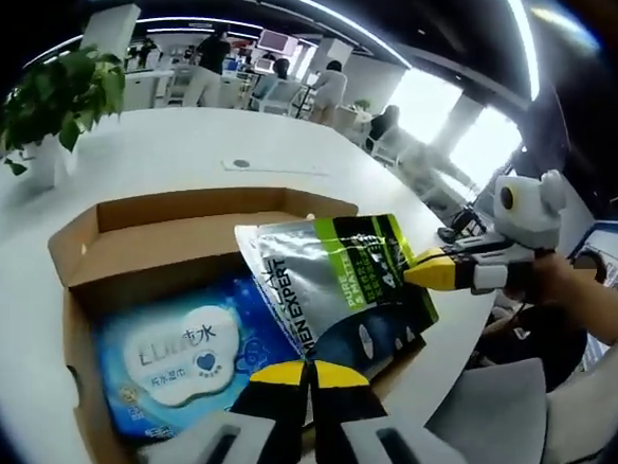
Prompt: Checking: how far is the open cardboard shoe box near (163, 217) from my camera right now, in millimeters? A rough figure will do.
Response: I'd say 254 millimetres.

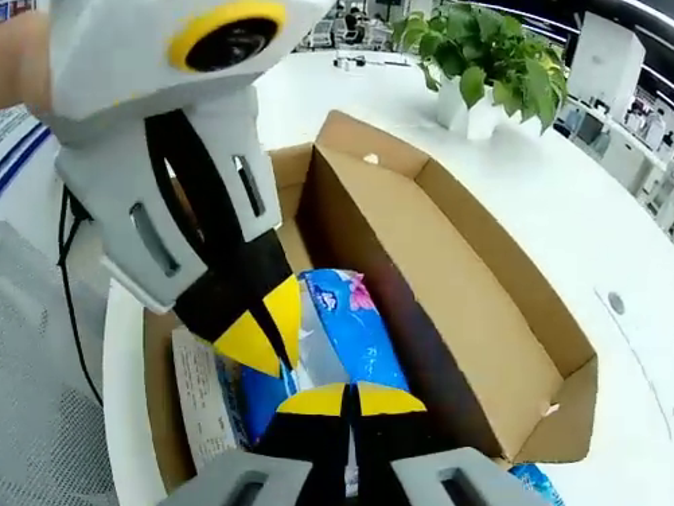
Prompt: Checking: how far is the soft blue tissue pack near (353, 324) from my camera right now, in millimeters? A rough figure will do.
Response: I'd say 151 millimetres.

